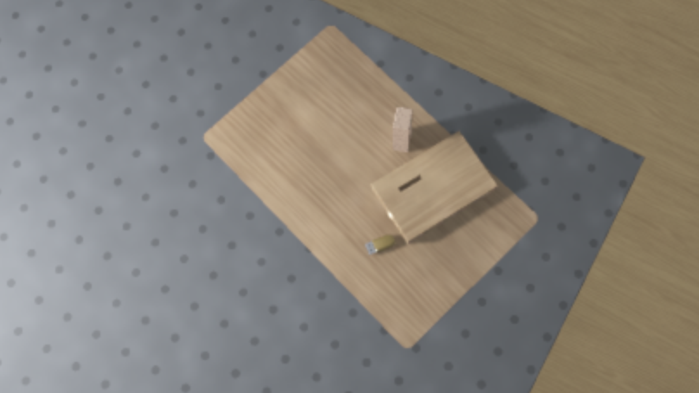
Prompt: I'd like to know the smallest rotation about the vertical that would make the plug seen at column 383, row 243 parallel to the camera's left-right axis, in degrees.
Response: 21

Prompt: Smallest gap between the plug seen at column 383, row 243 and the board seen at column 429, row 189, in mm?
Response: 11

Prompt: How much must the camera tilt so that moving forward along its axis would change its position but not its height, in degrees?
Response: 72

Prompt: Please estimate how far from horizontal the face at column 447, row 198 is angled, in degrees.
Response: 0

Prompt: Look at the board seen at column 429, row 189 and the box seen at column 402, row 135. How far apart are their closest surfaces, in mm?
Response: 15

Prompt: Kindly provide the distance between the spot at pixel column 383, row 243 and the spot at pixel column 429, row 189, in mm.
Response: 86

